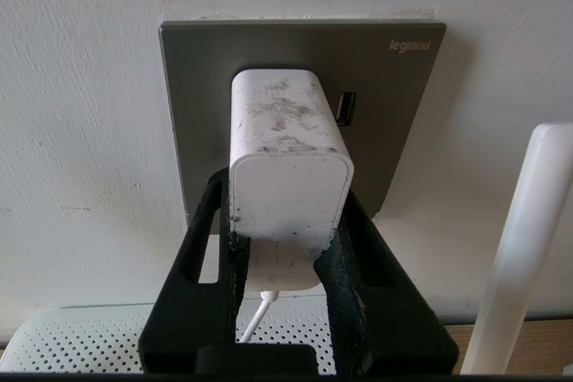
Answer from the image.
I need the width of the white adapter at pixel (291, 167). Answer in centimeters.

3cm

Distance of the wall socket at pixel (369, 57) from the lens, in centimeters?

11cm

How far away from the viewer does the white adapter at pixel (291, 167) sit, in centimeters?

8cm

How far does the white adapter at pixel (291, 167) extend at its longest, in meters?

0.07m

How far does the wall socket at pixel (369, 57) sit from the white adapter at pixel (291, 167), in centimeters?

5cm

